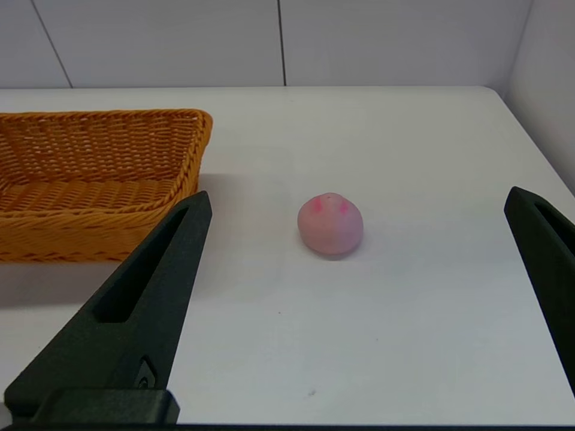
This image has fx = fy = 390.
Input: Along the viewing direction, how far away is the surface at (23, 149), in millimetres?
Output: 462 mm
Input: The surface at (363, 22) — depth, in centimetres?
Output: 60.7 cm
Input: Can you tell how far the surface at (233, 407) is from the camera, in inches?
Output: 10.4 in
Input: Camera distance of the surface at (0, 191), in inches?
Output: 18.3 in
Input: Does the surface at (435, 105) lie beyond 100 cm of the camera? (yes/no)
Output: no
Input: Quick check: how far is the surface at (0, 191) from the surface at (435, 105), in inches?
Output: 23.3 in
